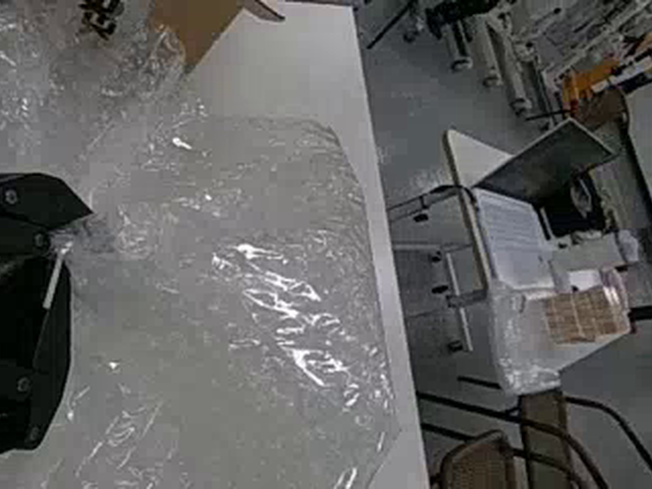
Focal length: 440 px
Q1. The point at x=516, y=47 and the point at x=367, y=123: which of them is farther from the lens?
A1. the point at x=516, y=47

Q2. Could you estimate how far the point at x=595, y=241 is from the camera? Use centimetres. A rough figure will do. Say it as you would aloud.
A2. one hundred twenty-eight centimetres

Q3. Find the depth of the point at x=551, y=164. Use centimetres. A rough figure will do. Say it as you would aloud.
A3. one hundred six centimetres

